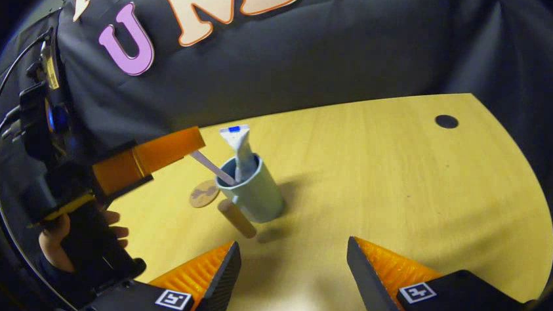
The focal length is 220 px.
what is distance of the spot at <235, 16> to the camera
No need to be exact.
17 inches
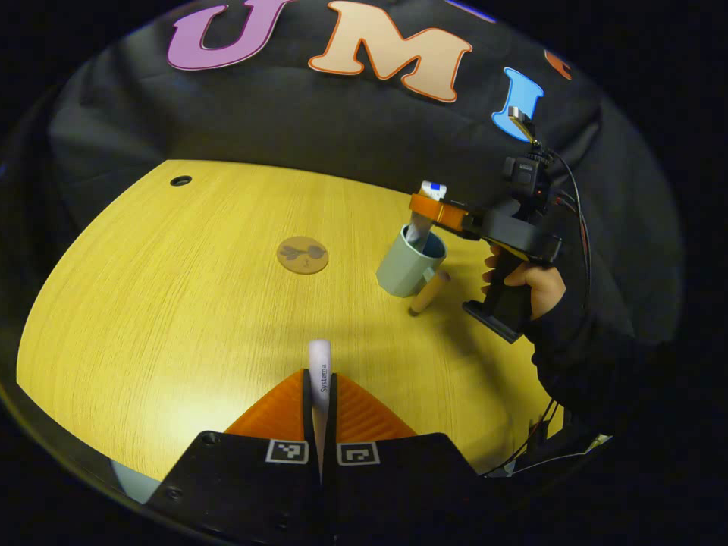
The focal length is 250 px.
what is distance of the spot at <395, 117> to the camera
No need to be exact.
18 inches
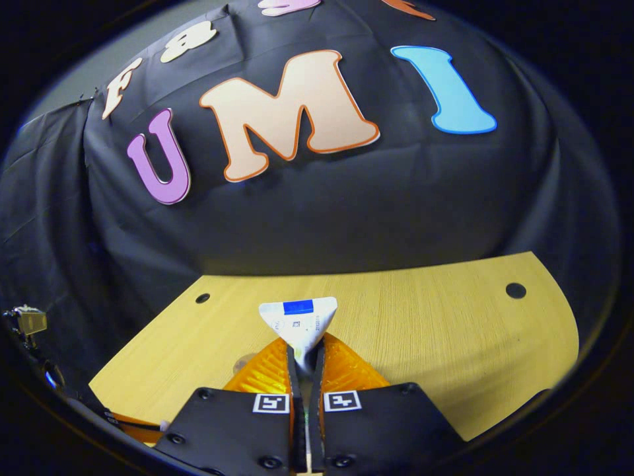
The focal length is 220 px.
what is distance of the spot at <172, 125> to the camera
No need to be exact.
16 inches
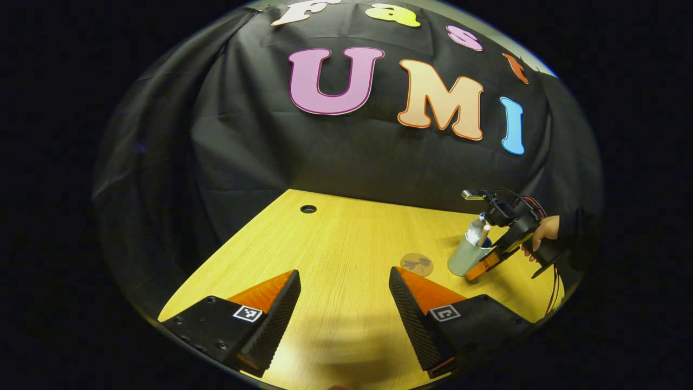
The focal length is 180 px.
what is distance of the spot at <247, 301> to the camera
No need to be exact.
3 inches
